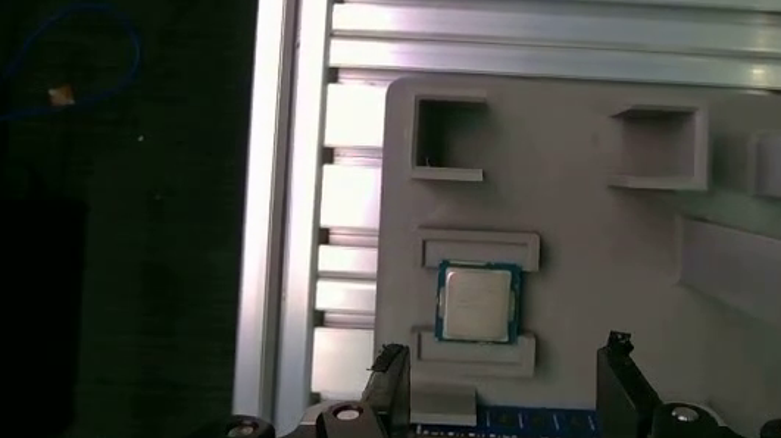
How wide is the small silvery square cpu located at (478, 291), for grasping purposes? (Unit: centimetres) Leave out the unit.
3.8

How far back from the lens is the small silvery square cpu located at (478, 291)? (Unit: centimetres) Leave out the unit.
26.4

